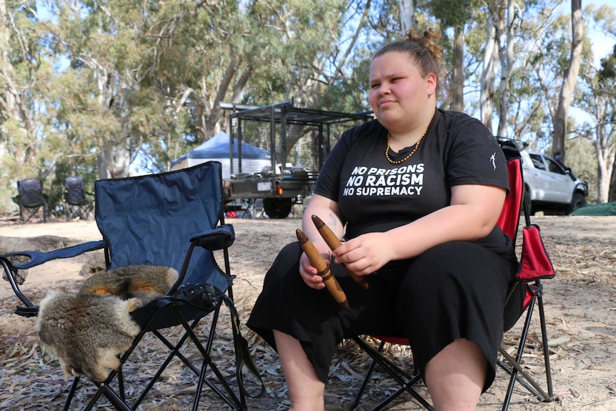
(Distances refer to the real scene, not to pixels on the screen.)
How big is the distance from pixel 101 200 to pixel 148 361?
843mm

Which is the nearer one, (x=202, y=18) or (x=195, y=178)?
(x=195, y=178)

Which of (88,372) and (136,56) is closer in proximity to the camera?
(88,372)

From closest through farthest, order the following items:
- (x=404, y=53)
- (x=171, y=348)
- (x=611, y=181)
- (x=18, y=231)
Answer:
(x=404, y=53) < (x=171, y=348) < (x=18, y=231) < (x=611, y=181)

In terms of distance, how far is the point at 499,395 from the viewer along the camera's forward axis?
2.18 m

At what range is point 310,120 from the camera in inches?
454

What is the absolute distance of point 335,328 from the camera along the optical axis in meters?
1.68

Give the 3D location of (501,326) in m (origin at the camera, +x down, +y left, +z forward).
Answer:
(0.32, -0.52, 1.50)

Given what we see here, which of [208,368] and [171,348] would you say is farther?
[208,368]

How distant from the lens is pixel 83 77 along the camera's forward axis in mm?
19641

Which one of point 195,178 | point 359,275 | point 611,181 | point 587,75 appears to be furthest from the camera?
point 587,75

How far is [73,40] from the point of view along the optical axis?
64.6 feet

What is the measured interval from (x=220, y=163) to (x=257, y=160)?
970 cm

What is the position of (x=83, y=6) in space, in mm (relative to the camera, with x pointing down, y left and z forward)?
(-7241, 8162, 20297)

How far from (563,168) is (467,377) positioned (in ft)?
41.5

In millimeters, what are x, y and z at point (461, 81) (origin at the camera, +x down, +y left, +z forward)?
(-3702, -4564, 16641)

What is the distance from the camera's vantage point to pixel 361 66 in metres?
19.1

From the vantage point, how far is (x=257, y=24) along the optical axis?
18266 mm

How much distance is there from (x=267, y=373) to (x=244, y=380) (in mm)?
112

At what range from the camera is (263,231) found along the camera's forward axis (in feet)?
24.6

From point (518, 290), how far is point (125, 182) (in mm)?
1873

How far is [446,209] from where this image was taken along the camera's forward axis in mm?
1652

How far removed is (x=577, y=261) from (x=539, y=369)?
266cm
